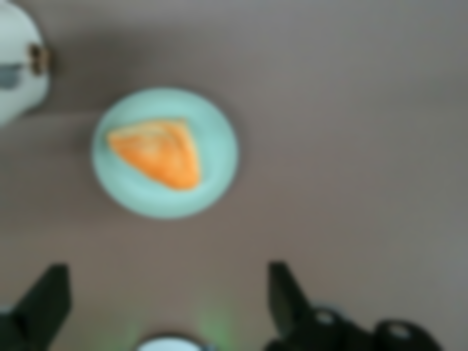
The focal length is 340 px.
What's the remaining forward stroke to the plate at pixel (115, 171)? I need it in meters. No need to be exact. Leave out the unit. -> 0.33
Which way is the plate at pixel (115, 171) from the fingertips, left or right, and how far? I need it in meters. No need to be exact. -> left: 0.11
